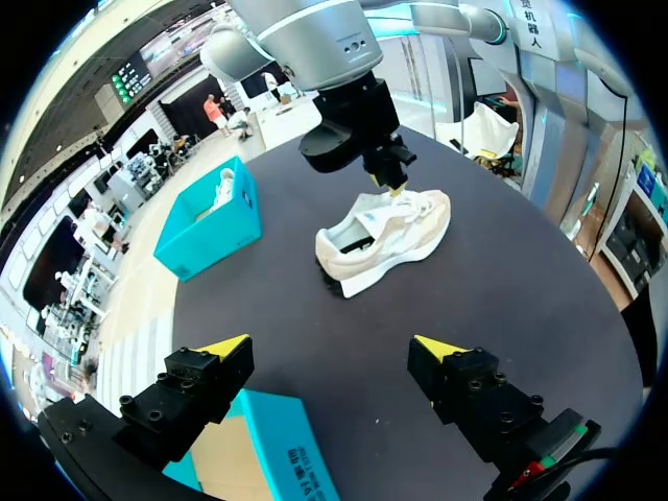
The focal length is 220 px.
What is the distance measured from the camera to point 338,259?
32.9cm

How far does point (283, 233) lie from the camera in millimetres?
547

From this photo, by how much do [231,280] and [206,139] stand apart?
835.3cm

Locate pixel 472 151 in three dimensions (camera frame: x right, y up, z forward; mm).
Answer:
(1009, 747, 1224)

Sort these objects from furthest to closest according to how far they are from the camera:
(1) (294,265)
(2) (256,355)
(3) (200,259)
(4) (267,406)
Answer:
1. (3) (200,259)
2. (1) (294,265)
3. (2) (256,355)
4. (4) (267,406)

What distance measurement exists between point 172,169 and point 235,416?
24.974 feet

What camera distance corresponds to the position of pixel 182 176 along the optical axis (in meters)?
4.650

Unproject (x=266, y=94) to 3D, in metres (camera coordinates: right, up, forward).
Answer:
(-2.178, 5.390, 5.702)

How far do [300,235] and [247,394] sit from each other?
38.5 centimetres

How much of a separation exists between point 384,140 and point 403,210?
154 mm

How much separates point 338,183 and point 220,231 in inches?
13.77

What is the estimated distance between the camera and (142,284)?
221.7 cm

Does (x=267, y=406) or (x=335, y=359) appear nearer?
(x=267, y=406)

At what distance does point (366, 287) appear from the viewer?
385 mm

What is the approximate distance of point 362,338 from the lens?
331 mm

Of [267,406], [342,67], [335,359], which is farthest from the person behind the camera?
[335,359]

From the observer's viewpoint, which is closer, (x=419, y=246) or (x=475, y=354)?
(x=475, y=354)

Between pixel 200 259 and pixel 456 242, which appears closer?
pixel 456 242

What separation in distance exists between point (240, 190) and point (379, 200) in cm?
38.6

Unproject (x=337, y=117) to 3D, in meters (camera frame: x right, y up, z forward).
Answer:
(0.006, 0.141, 0.194)

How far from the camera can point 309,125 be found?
3.533 meters

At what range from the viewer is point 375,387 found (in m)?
0.277

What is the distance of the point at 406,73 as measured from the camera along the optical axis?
2.767 metres
